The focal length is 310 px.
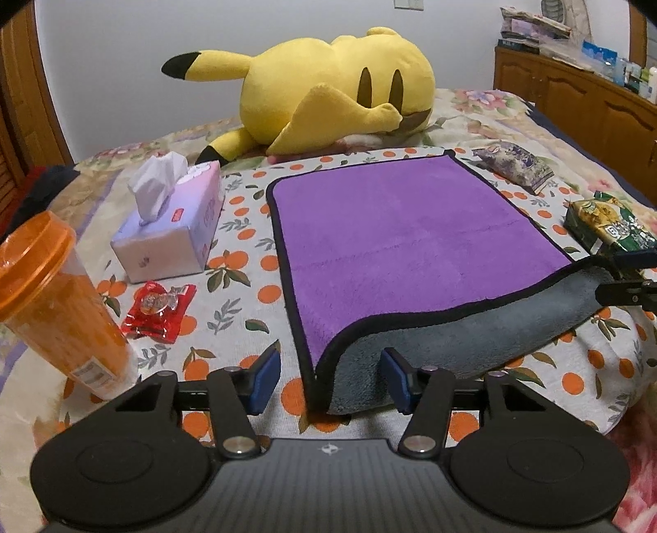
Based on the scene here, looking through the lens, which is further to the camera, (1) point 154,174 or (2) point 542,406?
(1) point 154,174

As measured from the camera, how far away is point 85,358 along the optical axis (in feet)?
0.49

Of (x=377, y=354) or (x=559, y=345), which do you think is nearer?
(x=377, y=354)

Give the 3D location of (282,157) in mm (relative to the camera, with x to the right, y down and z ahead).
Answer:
(-87, -222, 499)

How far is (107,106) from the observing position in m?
1.08

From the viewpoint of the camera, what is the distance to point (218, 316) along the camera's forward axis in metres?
0.24

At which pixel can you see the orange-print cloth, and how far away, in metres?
[246, 262], 0.284 metres

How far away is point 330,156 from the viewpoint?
45.6 centimetres

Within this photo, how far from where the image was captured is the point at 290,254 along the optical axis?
283 mm

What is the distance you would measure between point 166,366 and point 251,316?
0.08 m

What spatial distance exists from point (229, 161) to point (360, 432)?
0.53 metres

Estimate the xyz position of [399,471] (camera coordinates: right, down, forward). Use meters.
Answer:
(0.013, 0.037, 0.051)

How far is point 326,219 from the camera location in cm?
32.1

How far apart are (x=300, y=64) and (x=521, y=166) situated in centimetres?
39.7

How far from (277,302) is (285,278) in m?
0.03

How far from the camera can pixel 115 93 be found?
1.05 m

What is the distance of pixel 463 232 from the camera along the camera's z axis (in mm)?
295

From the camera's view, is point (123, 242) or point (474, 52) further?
point (474, 52)
